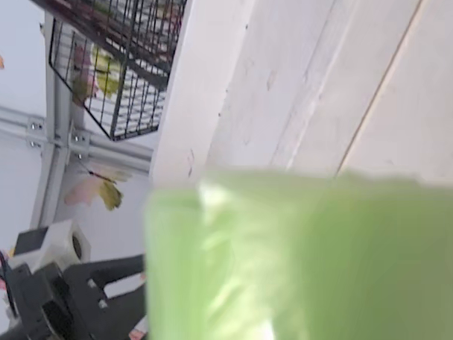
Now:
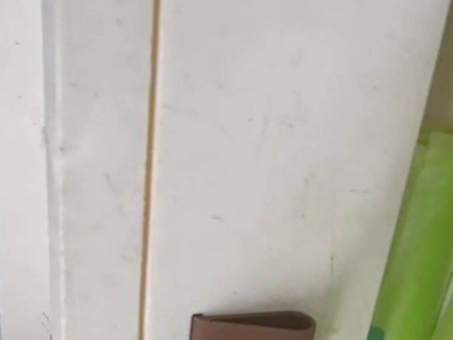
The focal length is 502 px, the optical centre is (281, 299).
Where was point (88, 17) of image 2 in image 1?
[367, 21]
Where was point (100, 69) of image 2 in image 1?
[361, 53]
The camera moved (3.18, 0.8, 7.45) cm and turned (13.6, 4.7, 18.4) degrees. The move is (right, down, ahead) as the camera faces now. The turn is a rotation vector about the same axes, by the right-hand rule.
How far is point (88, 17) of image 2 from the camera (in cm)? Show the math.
Same point in image 1: (367, 21)
Lens distortion: small, but non-square pixels can throw off triangulation
Estimated depth ≈ 10.1 cm
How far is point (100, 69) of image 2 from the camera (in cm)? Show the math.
Same point in image 1: (361, 53)
Lens distortion: small, but non-square pixels can throw off triangulation
Estimated depth ≈ 10.6 cm
